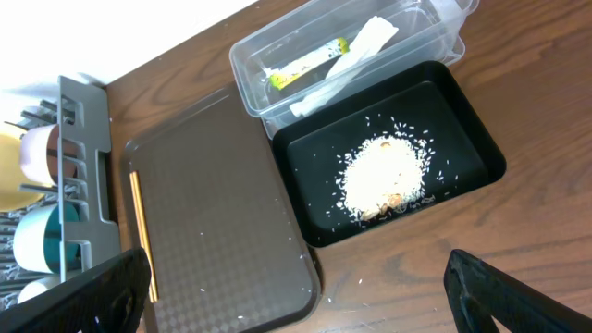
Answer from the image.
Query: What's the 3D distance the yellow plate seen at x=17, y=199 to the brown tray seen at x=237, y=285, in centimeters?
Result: 45.0 centimeters
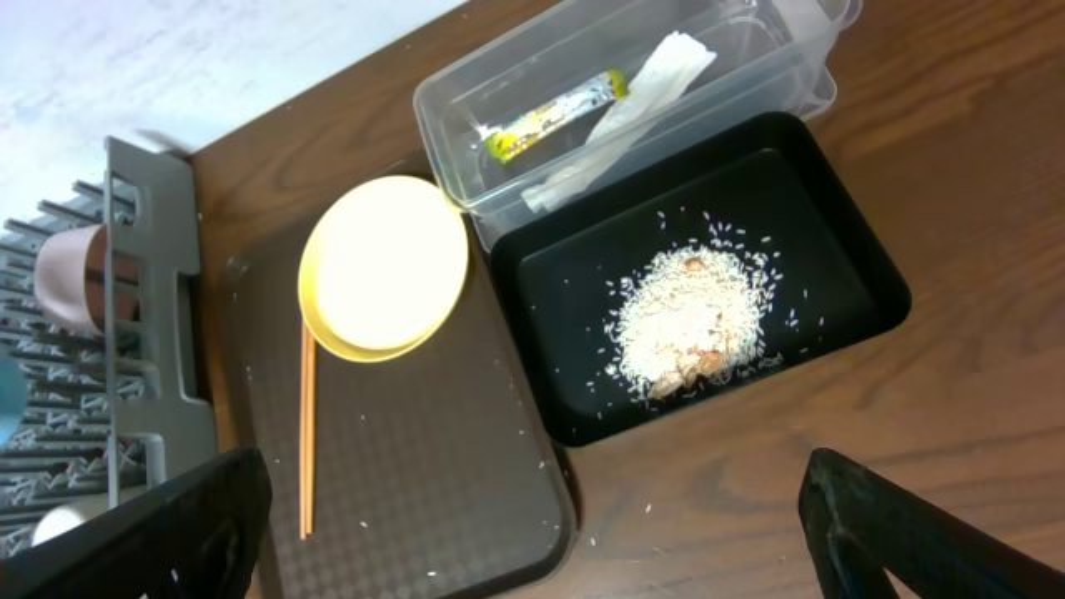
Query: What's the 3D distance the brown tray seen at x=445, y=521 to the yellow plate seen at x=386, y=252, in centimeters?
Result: 26.0 centimeters
